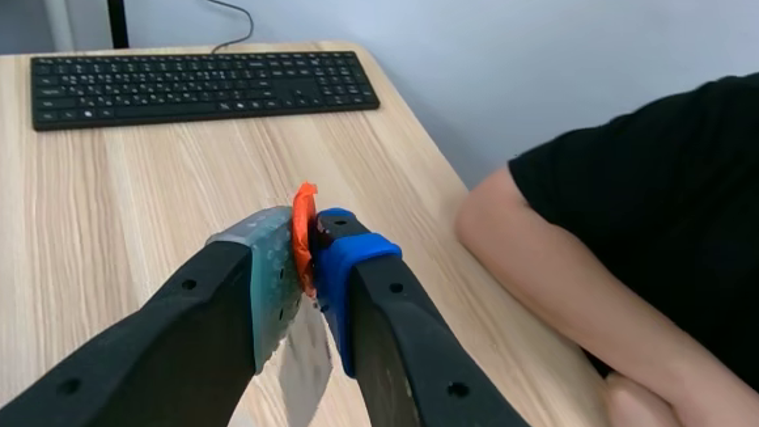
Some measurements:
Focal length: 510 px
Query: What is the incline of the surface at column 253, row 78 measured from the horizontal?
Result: 4°
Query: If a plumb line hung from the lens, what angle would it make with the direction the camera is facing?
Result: 43°
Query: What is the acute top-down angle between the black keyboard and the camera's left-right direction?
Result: 22°
